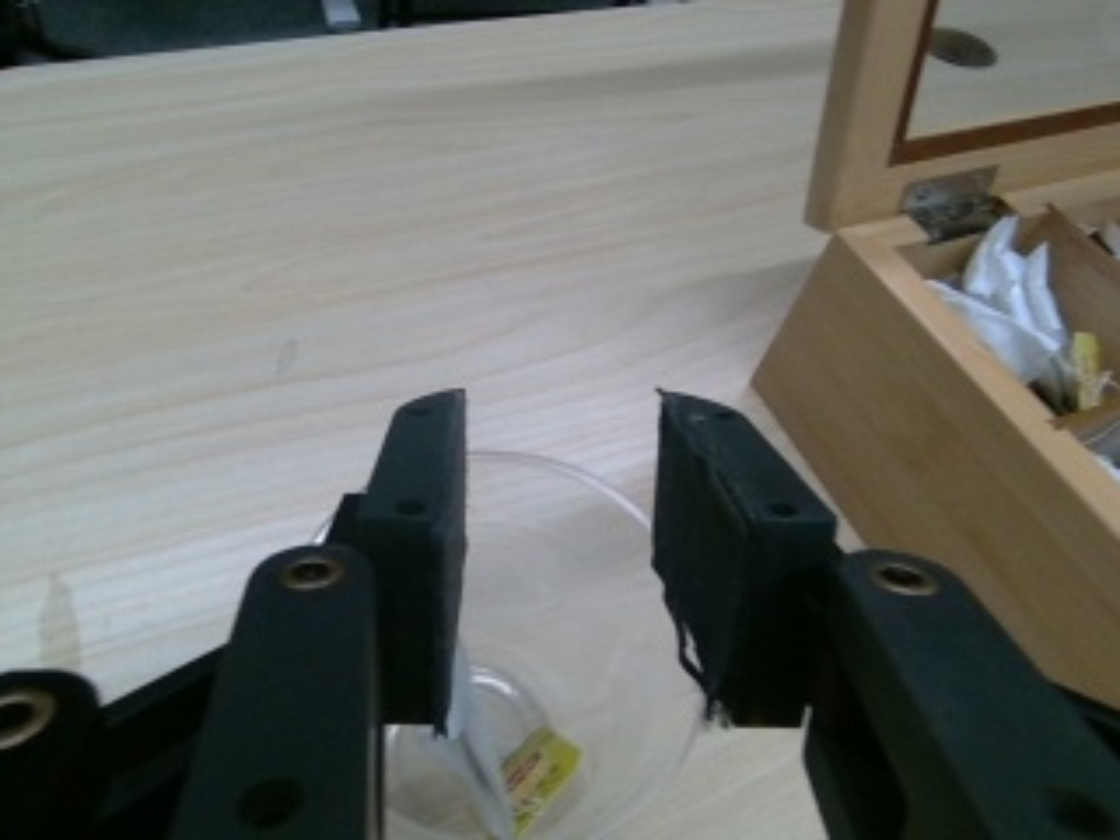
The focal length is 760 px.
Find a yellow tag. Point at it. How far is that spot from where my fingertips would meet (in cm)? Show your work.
Where the fingertips would meet: at (565, 470), depth ≈ 11.4 cm
Yellow tag: at (540, 768), depth ≈ 19.6 cm
Forward = object depth - fingertip depth = 19.6 - 11.4 = 8.2 cm
Right of the fingertips ≈ 0.1 cm
Down from the fingertips ≈ 8.3 cm
Distance = √(forward² + right² + down²) = √(8.2² + 0.1² + 8.3²) = 11.7 cm
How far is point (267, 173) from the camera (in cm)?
34.4
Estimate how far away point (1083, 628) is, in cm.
18.6
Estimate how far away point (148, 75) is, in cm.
38.1
